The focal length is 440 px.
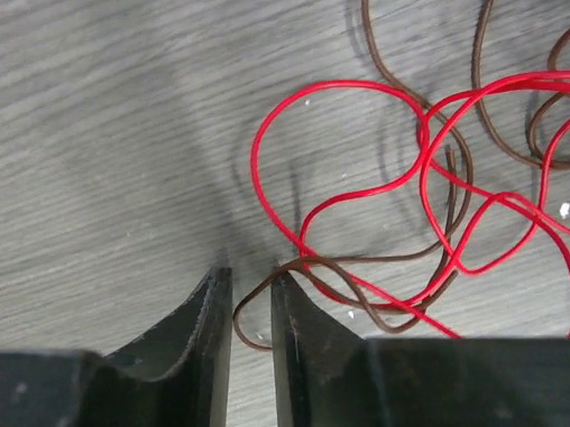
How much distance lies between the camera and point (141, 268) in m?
0.15

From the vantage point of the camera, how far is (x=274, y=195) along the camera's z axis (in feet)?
0.46

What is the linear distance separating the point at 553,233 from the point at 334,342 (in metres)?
0.10

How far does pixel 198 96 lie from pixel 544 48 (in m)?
0.10

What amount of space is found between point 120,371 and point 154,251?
116 millimetres

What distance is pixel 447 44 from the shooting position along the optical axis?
0.13m

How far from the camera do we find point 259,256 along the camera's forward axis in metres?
0.15

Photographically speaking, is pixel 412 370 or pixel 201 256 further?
pixel 201 256

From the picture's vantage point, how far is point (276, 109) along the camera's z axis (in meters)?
0.12

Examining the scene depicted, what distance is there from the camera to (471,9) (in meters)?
0.13

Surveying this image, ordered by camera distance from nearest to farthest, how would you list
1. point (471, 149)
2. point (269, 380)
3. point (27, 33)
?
point (27, 33) < point (471, 149) < point (269, 380)

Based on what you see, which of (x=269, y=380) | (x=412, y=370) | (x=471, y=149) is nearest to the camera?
(x=412, y=370)

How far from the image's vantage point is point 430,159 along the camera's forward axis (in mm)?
129

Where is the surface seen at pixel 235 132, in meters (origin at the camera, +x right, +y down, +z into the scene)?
(-0.015, -0.024, 0.132)

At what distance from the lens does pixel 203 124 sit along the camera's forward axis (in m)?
0.13

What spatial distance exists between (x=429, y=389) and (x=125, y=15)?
0.12m

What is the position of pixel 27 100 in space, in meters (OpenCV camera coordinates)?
(-0.074, -0.032, 0.122)

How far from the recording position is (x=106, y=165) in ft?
0.43

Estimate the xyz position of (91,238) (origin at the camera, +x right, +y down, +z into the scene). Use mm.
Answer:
(-63, 8, 140)

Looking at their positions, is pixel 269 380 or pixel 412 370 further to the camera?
pixel 269 380

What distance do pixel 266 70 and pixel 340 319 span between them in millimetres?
91

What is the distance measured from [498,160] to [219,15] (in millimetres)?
97

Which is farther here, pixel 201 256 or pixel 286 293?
pixel 201 256
